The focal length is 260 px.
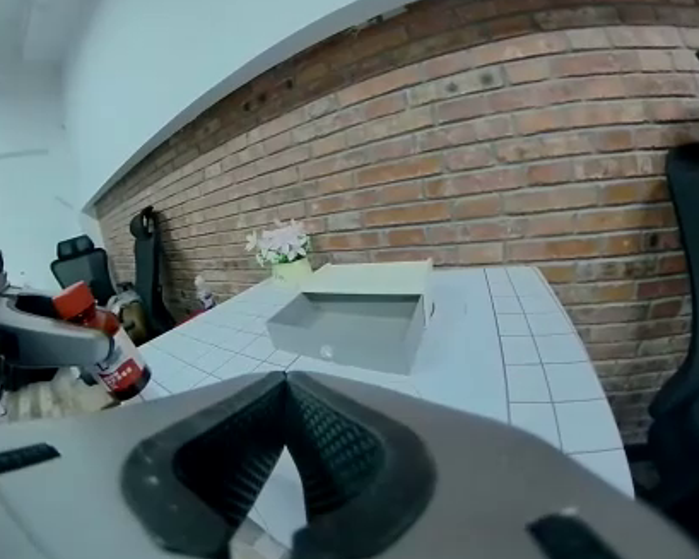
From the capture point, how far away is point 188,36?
564 millimetres

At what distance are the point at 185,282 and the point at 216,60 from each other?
1163 mm

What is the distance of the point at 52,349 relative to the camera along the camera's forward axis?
97mm

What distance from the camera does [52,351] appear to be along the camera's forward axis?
97 millimetres

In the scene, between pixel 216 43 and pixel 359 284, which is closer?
pixel 359 284

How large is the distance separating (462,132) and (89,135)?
2.364 m

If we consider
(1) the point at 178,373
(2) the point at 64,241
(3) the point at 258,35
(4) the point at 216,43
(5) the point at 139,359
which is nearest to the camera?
(5) the point at 139,359

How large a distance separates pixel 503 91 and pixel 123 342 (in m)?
0.814

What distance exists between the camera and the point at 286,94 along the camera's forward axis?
0.682 m

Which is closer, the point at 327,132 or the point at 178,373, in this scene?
the point at 178,373

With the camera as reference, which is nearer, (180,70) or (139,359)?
(139,359)

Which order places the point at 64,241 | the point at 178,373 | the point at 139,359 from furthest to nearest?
the point at 64,241, the point at 178,373, the point at 139,359

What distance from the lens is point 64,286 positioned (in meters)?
1.398

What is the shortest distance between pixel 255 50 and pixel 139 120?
0.806 metres

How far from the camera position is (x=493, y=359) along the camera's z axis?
1.151ft

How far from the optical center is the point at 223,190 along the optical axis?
92.5cm

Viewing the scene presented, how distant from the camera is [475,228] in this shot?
2.104 feet

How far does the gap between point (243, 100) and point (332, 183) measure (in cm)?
47.6

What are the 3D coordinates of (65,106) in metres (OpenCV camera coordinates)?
(-2.799, -1.756, 1.253)

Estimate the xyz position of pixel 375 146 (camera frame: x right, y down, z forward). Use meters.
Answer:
(0.082, -0.356, 0.657)

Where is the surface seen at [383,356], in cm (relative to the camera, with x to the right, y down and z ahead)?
(4.8, 10.4, 35.6)

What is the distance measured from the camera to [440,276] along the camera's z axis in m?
0.676

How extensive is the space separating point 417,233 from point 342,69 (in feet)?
1.659
